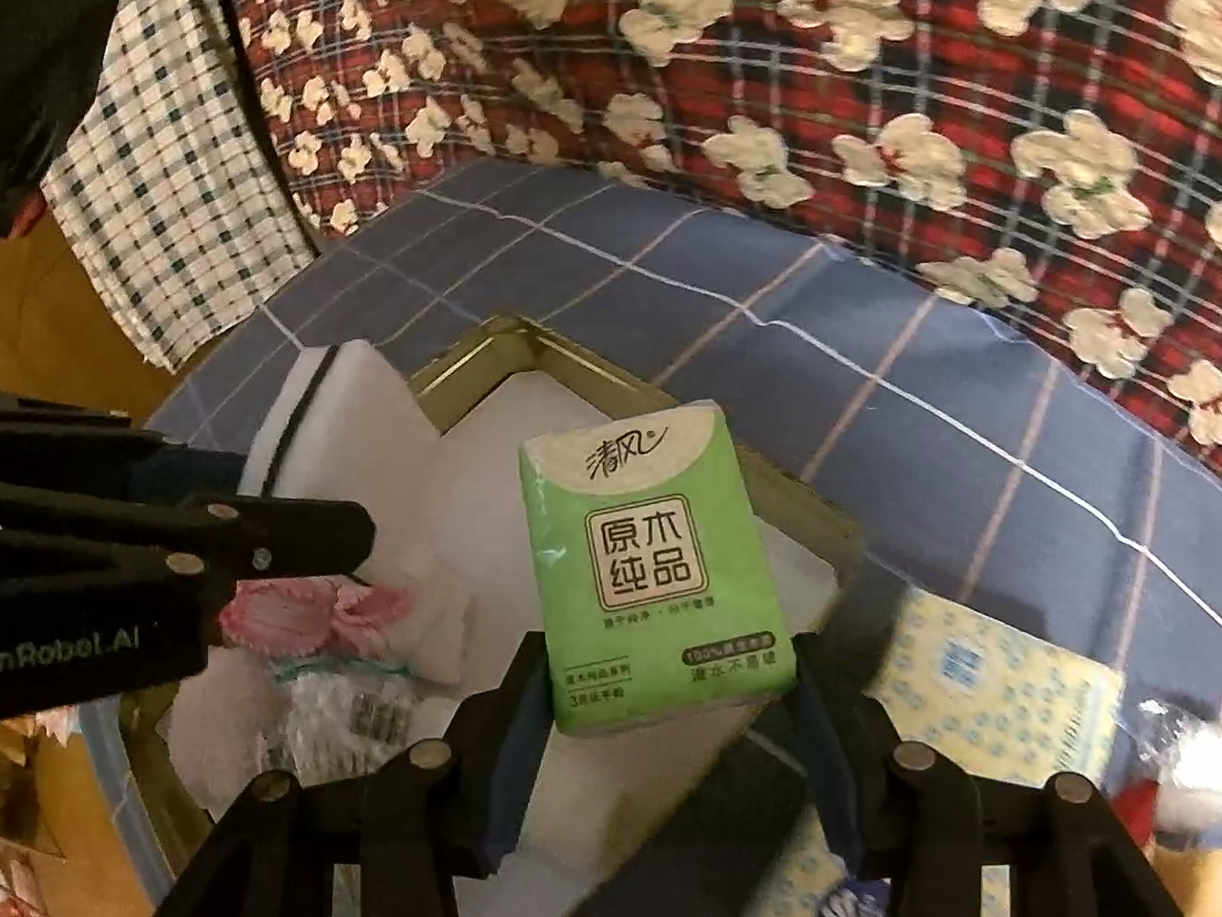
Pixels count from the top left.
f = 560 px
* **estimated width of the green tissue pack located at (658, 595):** 4.6 cm.
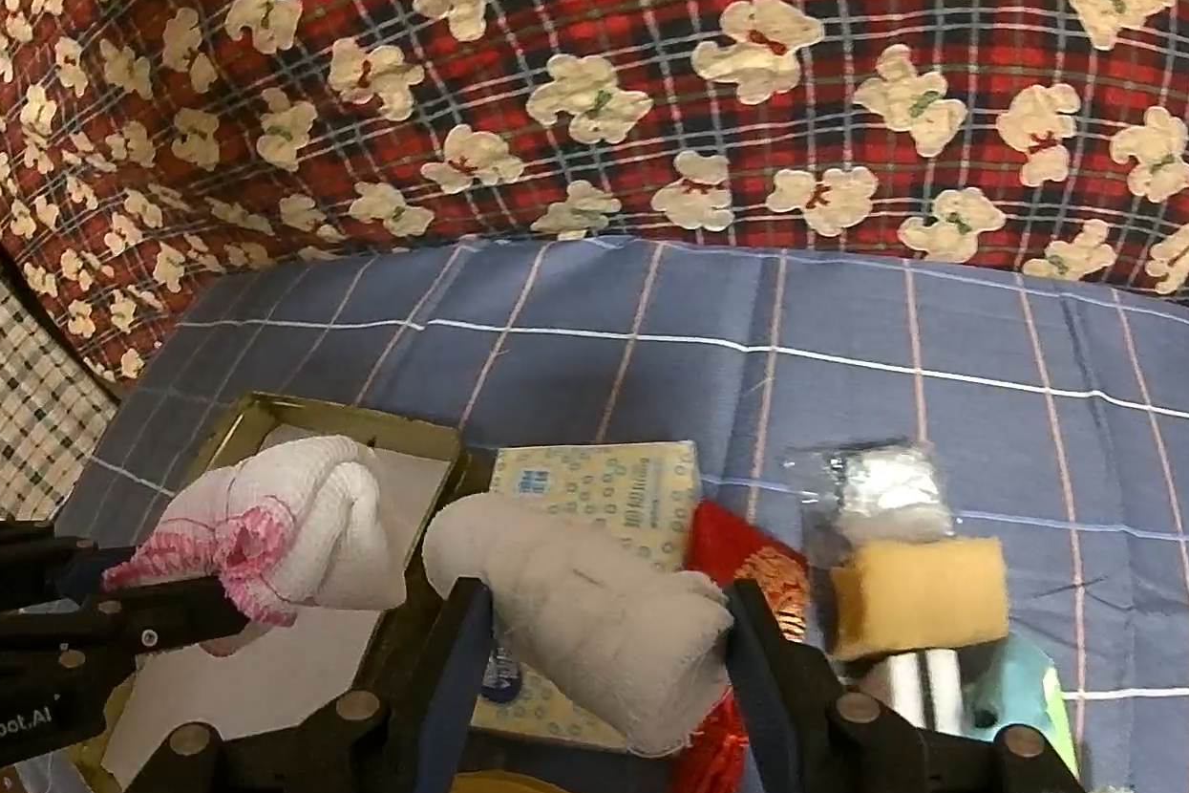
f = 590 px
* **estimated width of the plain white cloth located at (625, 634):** 3.1 cm.
